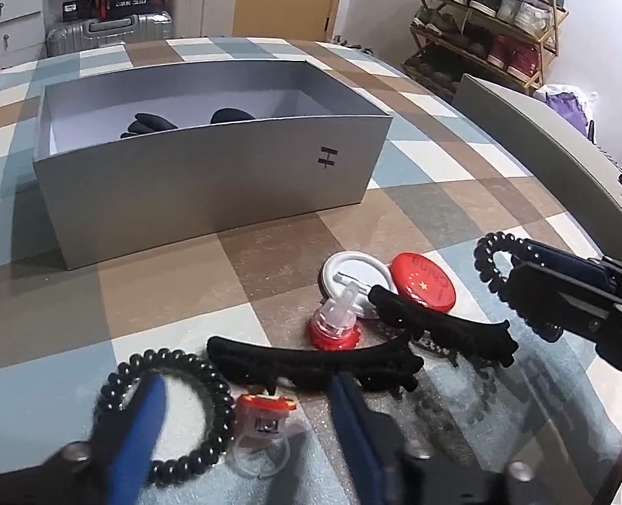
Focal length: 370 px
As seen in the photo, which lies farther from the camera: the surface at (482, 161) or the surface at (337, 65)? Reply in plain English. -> Probably the surface at (337, 65).
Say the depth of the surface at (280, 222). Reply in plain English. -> Roughly 0.206 metres.
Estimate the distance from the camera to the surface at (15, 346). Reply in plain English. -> Its depth is about 0.114 metres.
